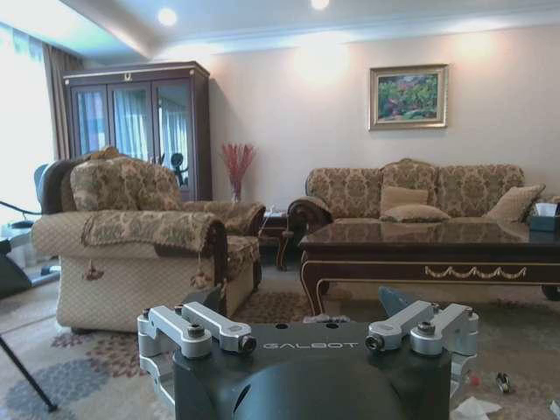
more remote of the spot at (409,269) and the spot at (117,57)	the spot at (117,57)
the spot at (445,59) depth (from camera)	3.58 metres
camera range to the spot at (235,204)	2.48 metres
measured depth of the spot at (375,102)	3.72 metres
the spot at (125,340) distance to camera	1.81 metres
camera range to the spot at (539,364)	1.50 metres
